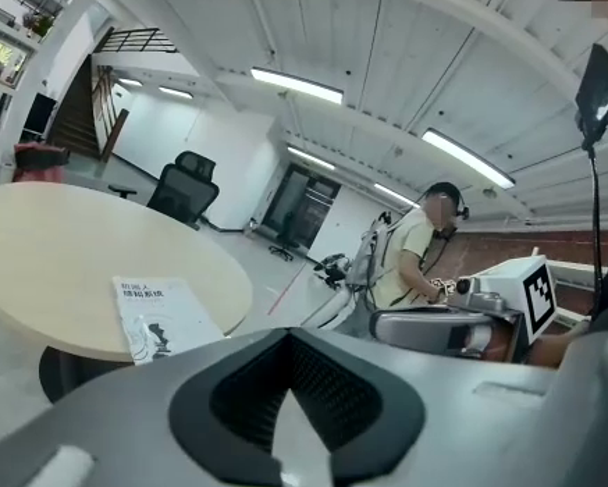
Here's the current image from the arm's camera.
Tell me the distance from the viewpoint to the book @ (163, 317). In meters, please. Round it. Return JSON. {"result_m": 0.4}
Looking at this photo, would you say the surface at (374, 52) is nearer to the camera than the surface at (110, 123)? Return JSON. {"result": true}
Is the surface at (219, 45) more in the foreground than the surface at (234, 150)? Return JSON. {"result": true}
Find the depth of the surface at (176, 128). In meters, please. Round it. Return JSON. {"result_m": 4.0}
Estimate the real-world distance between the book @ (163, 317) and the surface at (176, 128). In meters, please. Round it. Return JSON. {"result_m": 5.4}
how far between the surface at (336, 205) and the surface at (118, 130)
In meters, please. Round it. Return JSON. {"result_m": 5.3}
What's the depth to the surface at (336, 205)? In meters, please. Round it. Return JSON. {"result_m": 4.9}
